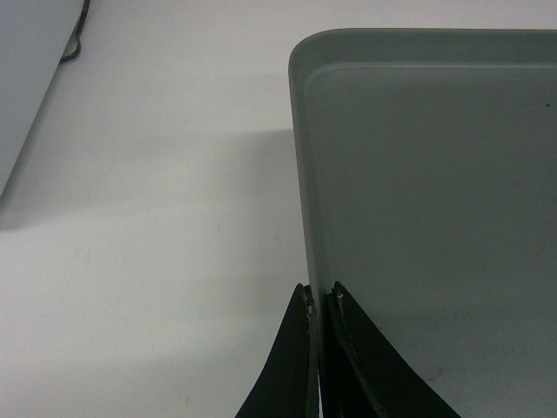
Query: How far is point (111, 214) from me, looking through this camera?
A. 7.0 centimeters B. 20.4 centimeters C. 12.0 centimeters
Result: B. 20.4 centimeters
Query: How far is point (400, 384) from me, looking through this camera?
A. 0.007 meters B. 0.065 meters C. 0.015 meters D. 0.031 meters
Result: B. 0.065 meters
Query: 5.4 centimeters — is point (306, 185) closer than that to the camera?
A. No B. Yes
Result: A. No
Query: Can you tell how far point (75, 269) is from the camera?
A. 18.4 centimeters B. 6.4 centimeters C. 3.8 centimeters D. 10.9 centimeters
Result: A. 18.4 centimeters
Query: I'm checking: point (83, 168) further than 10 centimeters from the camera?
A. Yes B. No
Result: A. Yes
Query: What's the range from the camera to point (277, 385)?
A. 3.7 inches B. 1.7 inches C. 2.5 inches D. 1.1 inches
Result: C. 2.5 inches
